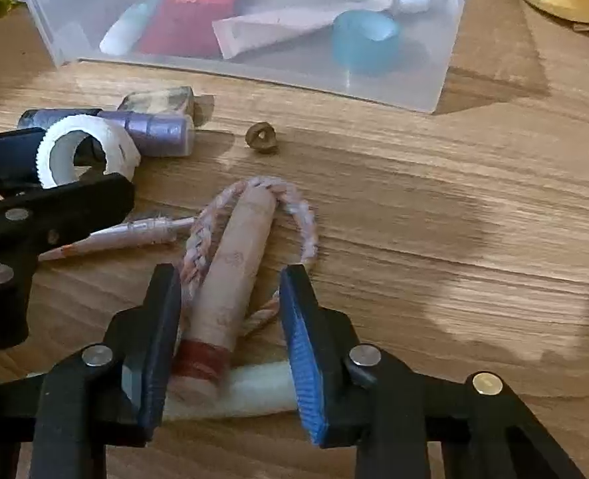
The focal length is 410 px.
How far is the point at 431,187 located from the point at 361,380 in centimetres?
11.3

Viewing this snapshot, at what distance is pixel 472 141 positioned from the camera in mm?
184

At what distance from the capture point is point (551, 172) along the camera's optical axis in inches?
6.78

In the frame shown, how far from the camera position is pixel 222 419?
0.401ft

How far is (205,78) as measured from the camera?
21.5cm

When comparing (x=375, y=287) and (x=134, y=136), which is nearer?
(x=375, y=287)

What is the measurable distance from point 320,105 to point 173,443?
0.541ft

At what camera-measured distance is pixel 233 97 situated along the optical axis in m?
0.205

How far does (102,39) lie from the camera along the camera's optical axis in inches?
8.29

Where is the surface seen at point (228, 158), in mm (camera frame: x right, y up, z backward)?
(-30, 37, -182)

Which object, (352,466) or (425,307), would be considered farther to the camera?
(425,307)

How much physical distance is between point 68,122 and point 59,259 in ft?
0.191

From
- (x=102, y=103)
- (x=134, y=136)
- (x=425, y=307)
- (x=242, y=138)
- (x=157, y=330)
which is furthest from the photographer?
(x=102, y=103)

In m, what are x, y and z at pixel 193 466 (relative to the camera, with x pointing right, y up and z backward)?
(-0.028, -0.073, -0.114)

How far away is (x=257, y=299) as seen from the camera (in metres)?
0.145

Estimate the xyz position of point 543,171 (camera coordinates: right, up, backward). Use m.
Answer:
(0.123, 0.027, -0.173)

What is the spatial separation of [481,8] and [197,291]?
292mm

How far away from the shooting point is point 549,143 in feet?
0.599

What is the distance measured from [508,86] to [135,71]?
228 mm

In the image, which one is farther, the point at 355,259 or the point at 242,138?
the point at 242,138

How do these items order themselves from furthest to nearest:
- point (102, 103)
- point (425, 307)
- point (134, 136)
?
point (102, 103)
point (134, 136)
point (425, 307)

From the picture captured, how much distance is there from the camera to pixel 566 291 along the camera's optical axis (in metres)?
0.141

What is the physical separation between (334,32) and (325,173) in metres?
0.065
